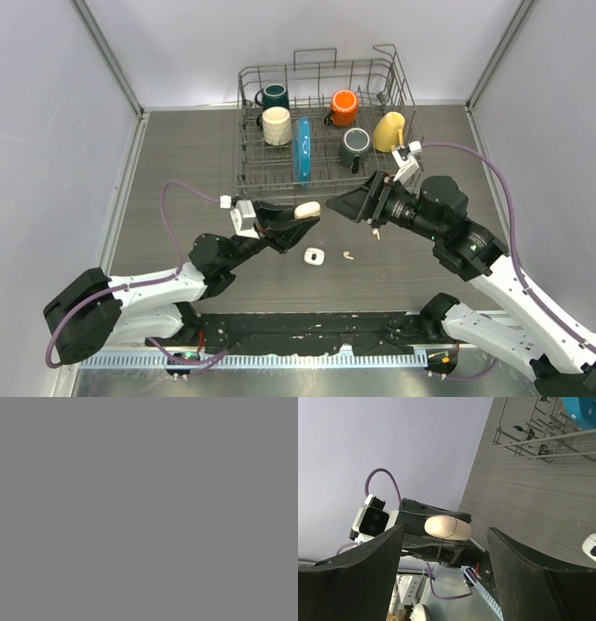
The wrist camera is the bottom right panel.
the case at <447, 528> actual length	5 cm
